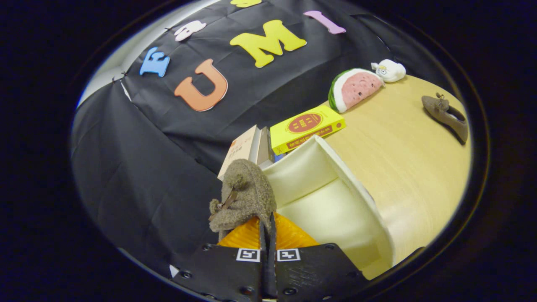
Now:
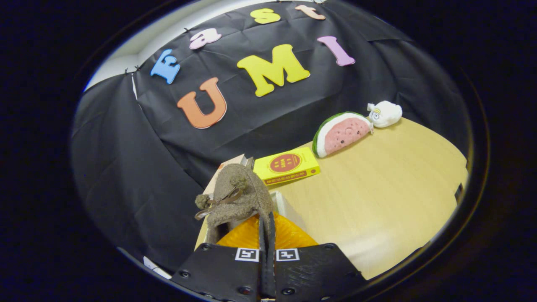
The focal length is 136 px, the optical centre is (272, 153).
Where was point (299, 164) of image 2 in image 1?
[321, 121]
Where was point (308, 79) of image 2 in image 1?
[306, 46]
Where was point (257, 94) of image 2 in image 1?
[258, 65]
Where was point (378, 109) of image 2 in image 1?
[383, 66]
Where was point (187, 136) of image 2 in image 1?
[190, 122]
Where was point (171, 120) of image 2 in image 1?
[171, 110]
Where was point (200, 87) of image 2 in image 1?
[195, 71]
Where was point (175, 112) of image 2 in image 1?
[173, 101]
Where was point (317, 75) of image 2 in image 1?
[314, 43]
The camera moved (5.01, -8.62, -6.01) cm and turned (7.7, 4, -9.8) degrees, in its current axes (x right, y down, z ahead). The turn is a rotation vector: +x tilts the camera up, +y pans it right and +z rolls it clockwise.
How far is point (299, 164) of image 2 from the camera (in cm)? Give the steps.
Match in image 1: (321, 121)
Lens distortion: too large to triangulate
Depth by eye: about 51.2 cm
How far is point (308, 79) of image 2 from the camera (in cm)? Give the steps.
Match in image 1: (306, 46)
Lens distortion: too large to triangulate
Depth by eye: about 65.9 cm
